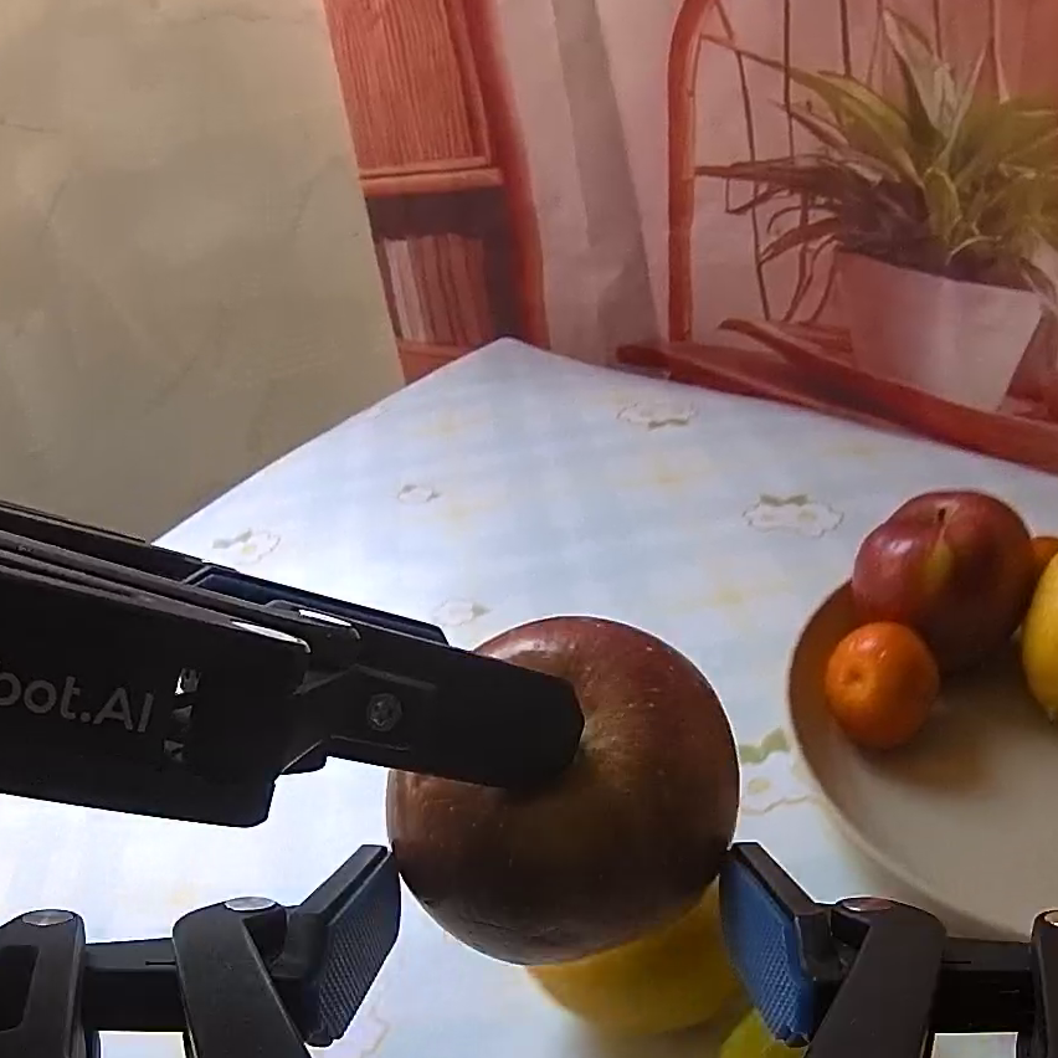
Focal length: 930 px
- Who's farther from the camera here, the orange fruit at [882, 678] or the apple at [585, 863]? Reply in plain English.
- That would be the orange fruit.
- What's the actual width across the orange fruit at [882, 678]? Reply in plain English.
- 3.8 cm wide.
